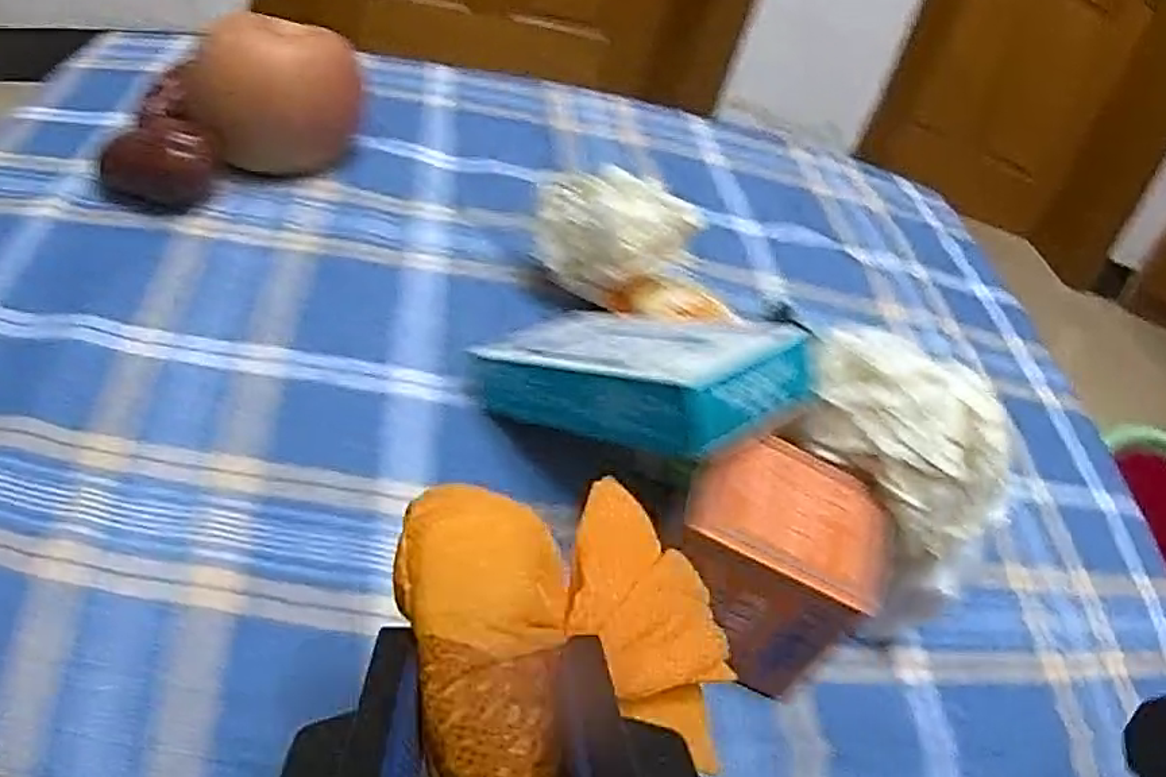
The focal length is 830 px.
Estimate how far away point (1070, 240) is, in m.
1.936
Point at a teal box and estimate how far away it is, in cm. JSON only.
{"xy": [663, 387], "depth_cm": 18.7}
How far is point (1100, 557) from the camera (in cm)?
27.4
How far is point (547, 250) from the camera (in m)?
0.285
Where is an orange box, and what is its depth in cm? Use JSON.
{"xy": [783, 533], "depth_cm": 18.5}
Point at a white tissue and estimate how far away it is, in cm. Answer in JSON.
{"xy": [612, 229], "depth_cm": 27.1}
